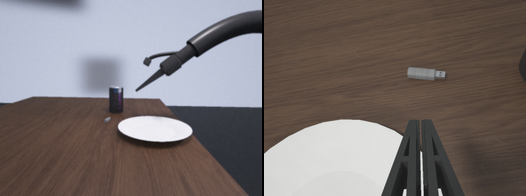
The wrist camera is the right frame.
<question>Along the approach direction, how far must the gripper still advance to reach the plug?
1. 323 millimeters
2. 148 millimeters
3. 703 millimeters</question>
<answer>2</answer>
<question>Are you pointing at the plug closely enough that the miss is under 10 millimeters?
1. No
2. Yes</question>
<answer>1</answer>
